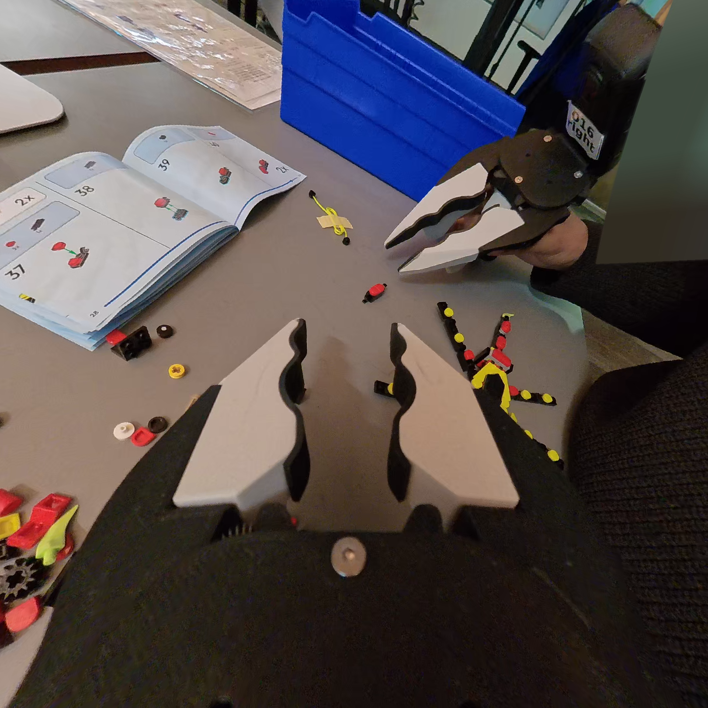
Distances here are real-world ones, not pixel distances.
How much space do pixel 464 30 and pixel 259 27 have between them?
3.678m

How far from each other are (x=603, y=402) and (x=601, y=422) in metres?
0.030

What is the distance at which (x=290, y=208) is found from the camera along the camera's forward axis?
280 millimetres

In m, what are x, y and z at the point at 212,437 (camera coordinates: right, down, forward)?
(-0.036, 0.021, 0.076)

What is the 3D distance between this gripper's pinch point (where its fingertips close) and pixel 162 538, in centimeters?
11.4

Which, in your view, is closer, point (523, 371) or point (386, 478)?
point (386, 478)

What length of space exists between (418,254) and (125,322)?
21.0 centimetres

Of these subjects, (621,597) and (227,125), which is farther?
(227,125)

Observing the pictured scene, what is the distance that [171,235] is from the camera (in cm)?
18.9

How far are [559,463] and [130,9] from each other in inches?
27.22

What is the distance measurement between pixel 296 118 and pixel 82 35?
0.731 ft

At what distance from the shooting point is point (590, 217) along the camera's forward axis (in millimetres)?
3297

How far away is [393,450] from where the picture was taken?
0.282ft

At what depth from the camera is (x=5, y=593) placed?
100mm

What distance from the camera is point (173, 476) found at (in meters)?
0.067

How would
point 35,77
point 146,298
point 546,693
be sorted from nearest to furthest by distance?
point 546,693
point 146,298
point 35,77

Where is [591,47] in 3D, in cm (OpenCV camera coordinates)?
(13.3, -17.2, 16.7)

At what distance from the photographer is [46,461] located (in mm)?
127

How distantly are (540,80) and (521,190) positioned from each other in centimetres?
244.1

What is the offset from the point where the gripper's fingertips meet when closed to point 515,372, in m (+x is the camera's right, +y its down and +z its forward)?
(0.146, 0.032, 0.116)

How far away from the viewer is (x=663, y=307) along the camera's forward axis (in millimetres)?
296

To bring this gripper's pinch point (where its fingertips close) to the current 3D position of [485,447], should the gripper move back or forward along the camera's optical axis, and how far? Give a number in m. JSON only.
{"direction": "back", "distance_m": 0.079}

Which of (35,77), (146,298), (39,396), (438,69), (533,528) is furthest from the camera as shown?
(438,69)

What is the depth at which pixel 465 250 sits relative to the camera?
9.38 inches

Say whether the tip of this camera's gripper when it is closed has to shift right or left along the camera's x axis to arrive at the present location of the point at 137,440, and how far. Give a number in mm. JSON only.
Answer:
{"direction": "left", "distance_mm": 102}

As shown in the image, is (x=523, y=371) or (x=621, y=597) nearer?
(x=621, y=597)

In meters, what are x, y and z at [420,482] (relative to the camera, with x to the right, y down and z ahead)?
(0.015, 0.030, 0.069)
